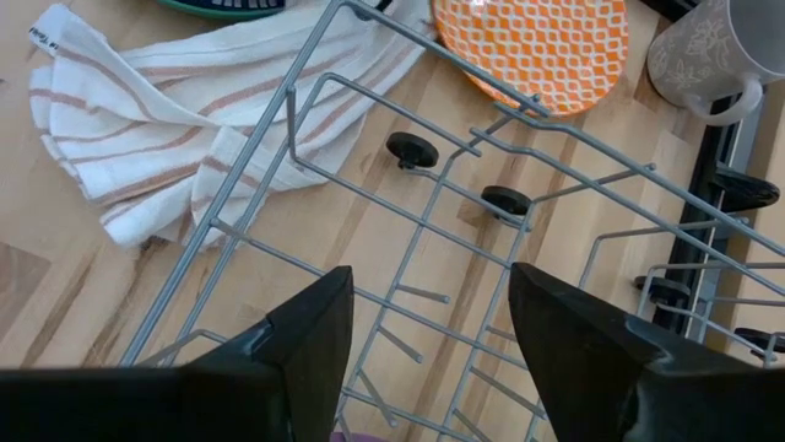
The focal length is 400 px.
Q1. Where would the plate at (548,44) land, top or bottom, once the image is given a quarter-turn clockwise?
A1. Bottom.

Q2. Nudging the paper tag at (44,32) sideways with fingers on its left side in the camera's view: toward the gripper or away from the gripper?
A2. Toward the gripper.

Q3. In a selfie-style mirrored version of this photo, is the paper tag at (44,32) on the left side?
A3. No.

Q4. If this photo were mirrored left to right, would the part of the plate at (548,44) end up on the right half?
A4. No.

